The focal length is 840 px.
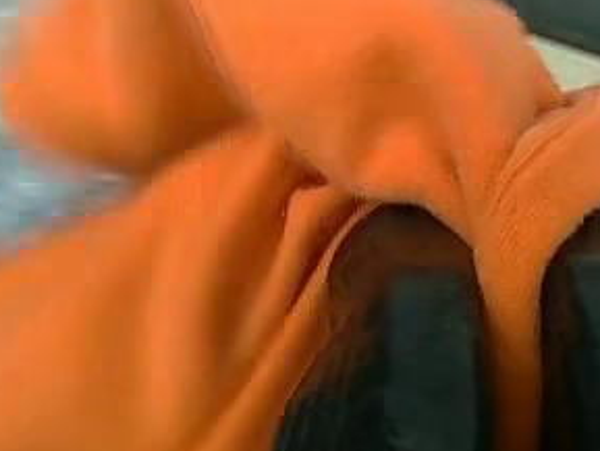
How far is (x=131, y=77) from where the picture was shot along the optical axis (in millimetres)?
119

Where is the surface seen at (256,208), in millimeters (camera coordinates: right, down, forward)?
(-5, -2, 101)

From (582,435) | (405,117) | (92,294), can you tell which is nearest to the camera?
(582,435)

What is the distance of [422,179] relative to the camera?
0.076 metres

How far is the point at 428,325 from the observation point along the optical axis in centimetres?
6.2

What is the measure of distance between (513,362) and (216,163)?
5.1cm

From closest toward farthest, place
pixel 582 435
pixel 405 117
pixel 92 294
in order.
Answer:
1. pixel 582 435
2. pixel 405 117
3. pixel 92 294

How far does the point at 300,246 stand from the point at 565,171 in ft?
0.111

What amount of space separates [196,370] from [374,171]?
0.032 metres

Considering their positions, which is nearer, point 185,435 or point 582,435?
point 582,435

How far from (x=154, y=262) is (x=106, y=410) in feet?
0.060

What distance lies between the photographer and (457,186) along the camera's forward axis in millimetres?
73

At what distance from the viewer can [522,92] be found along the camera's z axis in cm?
7.7

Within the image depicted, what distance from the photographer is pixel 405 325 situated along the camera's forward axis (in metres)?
0.062

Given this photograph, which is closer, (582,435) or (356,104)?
(582,435)

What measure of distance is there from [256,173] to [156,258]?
1.8 cm

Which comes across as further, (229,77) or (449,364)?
(229,77)

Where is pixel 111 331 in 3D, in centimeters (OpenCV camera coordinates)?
(-2.2, 1.3, 10.7)

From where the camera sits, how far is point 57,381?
0.345 ft

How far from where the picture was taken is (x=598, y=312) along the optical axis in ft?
0.206

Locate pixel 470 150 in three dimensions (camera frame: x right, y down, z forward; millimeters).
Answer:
(15, -7, 73)

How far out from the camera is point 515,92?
7.7cm
